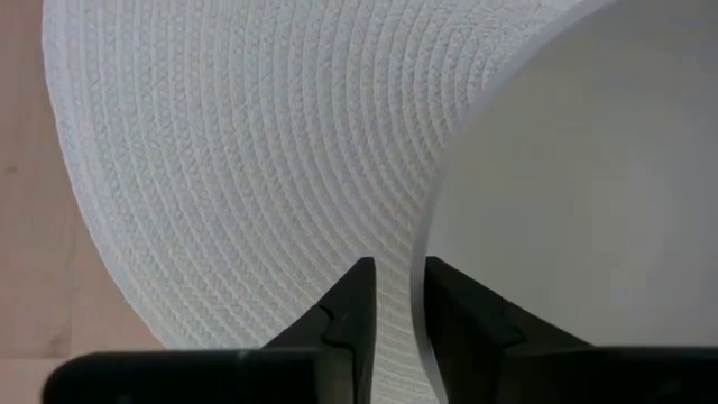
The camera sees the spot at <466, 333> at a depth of 7.1 cm.
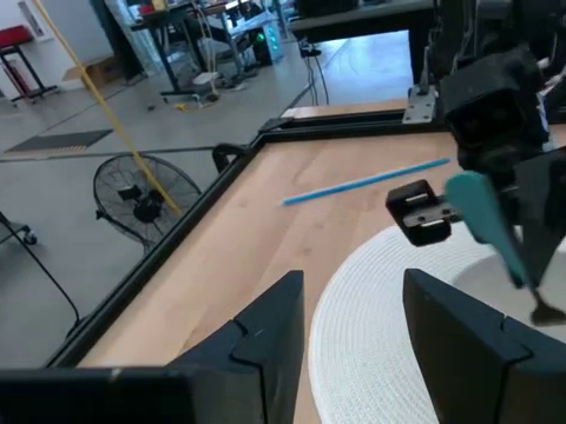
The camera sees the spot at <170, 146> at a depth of 343.8 cm.
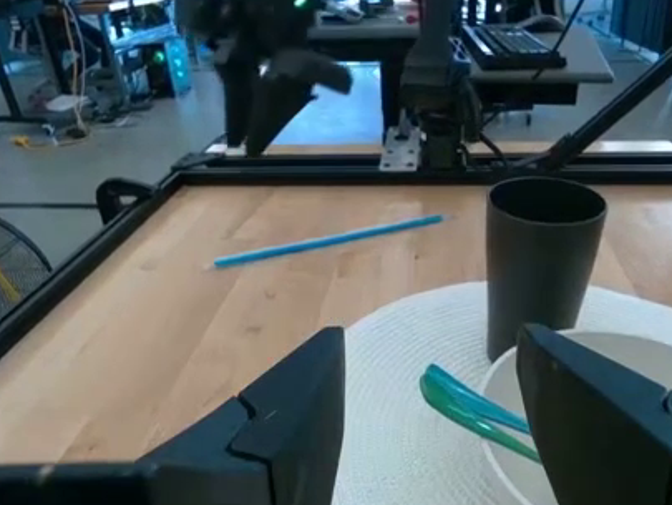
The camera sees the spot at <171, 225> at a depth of 65.8 cm.
